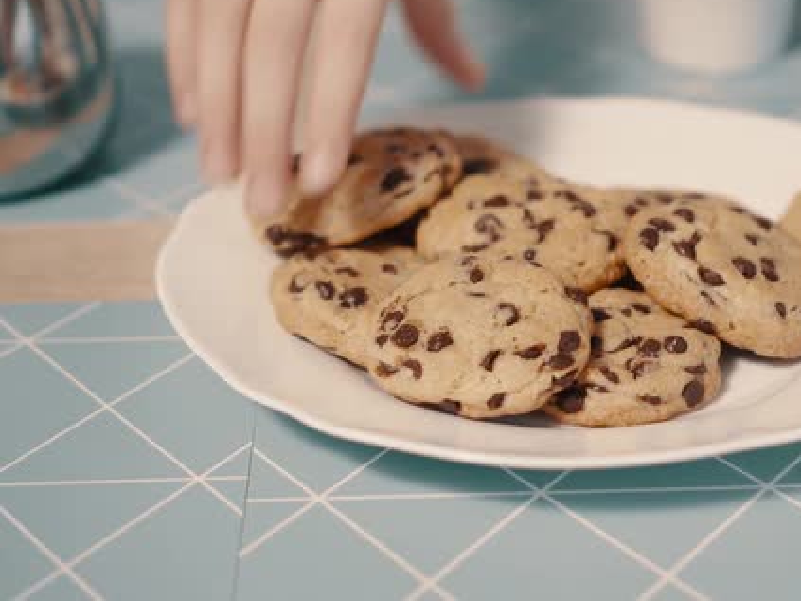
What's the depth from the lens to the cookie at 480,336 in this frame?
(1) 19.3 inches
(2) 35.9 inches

1

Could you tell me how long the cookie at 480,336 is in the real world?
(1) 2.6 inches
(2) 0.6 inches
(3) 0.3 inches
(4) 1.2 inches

1

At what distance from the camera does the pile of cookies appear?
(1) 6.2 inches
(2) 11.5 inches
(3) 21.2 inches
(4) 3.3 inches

3

